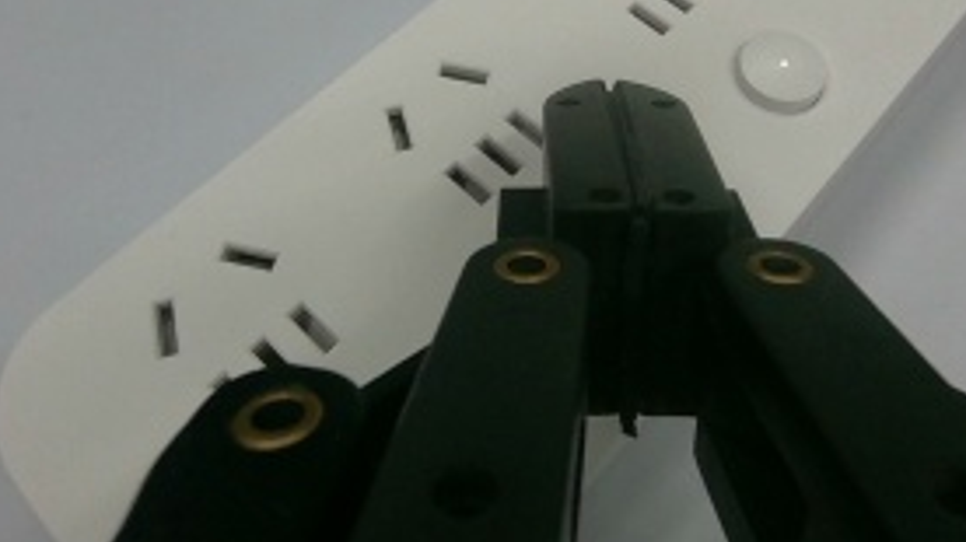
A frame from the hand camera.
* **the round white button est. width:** 0.6 in.
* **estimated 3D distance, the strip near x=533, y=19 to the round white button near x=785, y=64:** 1.7 in.
